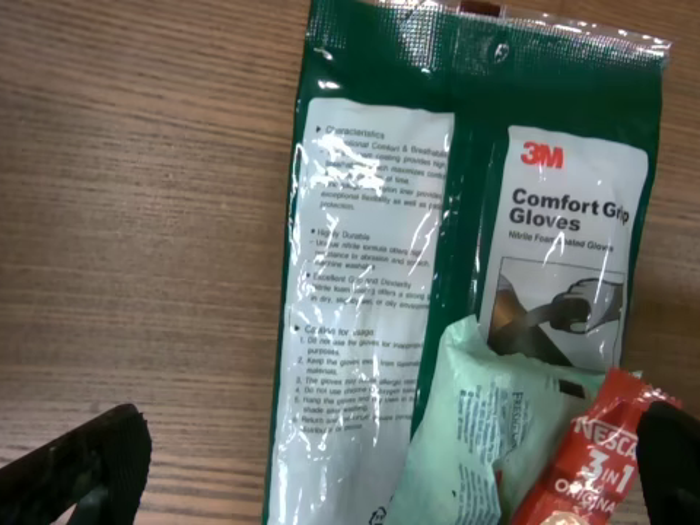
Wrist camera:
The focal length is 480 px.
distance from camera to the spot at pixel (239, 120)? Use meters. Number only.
0.174
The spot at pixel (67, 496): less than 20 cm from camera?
yes
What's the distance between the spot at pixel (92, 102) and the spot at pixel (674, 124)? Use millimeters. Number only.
221
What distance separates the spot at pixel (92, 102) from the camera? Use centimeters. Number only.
17.3
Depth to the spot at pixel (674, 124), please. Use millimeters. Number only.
180
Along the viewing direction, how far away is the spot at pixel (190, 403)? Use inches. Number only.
7.1
